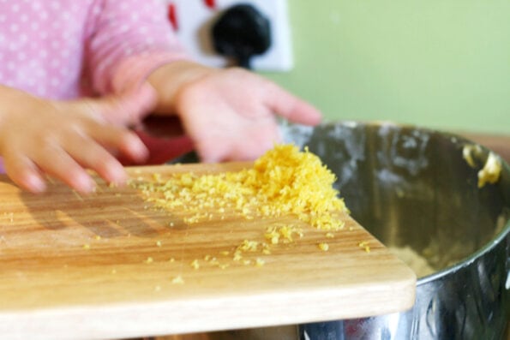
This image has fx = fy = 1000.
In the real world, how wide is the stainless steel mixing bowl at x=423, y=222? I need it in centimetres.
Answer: 19 centimetres.
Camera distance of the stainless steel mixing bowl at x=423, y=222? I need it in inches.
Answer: 32 inches.
